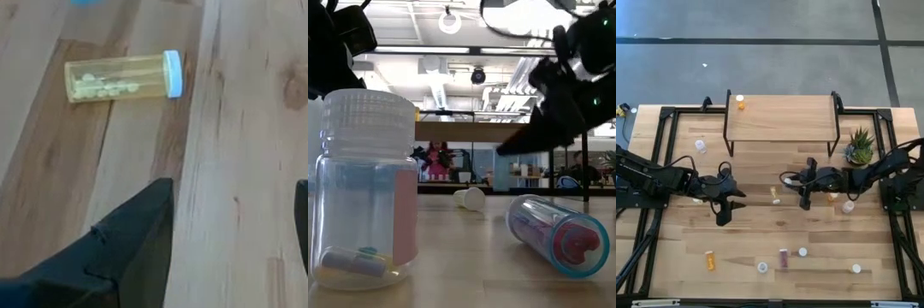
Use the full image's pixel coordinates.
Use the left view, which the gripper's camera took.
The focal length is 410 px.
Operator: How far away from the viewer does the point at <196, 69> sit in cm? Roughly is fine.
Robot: Close to 26 cm.
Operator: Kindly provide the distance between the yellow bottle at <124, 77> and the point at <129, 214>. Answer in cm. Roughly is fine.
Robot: Around 17 cm.
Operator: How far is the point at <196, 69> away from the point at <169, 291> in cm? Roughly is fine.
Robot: Straight line: 13 cm.
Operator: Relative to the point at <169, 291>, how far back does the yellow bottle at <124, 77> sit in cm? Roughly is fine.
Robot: Estimated 4 cm.
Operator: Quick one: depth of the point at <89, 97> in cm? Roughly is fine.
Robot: Approximately 24 cm.
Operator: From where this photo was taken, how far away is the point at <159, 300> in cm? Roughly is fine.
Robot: It's about 9 cm away.
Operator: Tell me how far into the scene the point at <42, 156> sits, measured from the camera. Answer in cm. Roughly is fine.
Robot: The camera is 23 cm from the point at <42, 156>.
